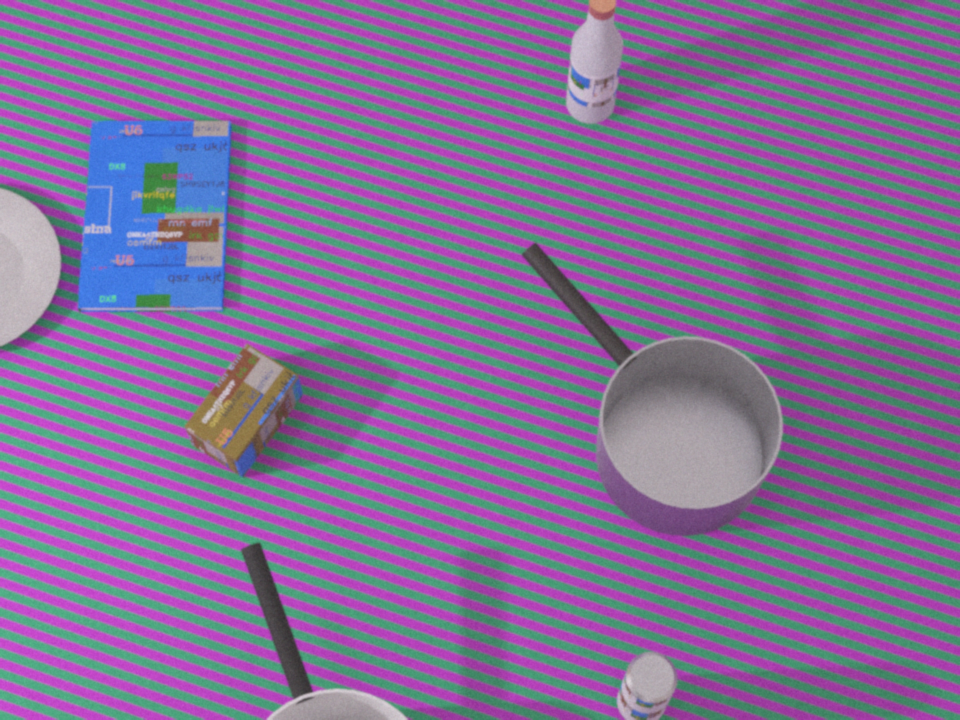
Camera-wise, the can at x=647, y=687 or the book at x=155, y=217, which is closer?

The can.

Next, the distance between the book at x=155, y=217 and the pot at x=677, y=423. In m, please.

Around 0.67 m.

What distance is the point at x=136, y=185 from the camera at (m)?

Around 2.29 m.

